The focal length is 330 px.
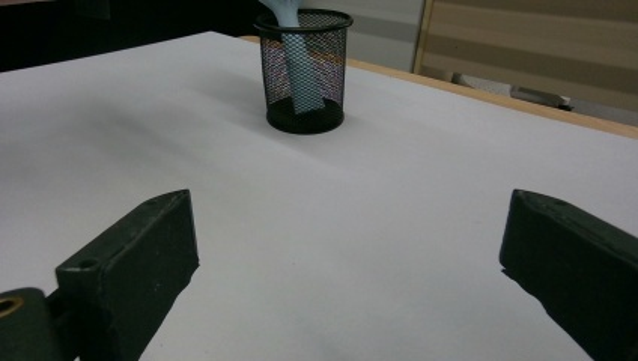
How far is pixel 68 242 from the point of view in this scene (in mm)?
205

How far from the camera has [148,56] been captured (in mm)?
520

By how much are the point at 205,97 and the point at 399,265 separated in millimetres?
309

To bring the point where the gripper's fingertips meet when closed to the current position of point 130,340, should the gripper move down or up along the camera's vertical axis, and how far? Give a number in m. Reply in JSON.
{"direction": "down", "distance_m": 0.024}

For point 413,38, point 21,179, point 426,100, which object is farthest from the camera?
point 413,38

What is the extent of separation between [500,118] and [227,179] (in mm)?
299

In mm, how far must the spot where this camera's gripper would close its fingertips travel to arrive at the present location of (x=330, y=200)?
130

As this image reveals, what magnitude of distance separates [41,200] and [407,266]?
0.260 meters

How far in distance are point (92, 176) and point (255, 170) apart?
0.129 m

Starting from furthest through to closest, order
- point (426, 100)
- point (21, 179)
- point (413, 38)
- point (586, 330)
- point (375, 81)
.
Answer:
point (413, 38)
point (375, 81)
point (426, 100)
point (21, 179)
point (586, 330)

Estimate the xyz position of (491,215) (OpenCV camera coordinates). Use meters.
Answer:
(0.123, 0.026, 0.231)

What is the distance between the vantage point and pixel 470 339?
16.0cm

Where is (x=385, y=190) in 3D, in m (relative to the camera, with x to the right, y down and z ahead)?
(0.052, 0.008, 0.254)

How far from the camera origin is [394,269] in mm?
193

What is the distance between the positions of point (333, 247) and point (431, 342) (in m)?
0.076

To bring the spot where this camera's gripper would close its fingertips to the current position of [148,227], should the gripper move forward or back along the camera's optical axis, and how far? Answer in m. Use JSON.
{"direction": "back", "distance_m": 0.044}

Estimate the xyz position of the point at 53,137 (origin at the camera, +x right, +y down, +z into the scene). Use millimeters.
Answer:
(-252, -40, 308)

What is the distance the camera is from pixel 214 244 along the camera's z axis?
0.207 metres

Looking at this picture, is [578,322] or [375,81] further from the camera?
[375,81]

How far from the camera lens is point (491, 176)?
0.885 feet

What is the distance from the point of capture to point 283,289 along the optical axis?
0.595 ft

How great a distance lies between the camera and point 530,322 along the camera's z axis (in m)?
0.167

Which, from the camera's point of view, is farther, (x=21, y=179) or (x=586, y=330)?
(x=21, y=179)

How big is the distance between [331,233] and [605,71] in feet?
4.495

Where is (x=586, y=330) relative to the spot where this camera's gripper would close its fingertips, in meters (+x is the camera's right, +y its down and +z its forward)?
(0.050, 0.026, -0.041)

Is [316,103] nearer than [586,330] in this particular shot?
No

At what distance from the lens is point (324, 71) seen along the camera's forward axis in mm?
295
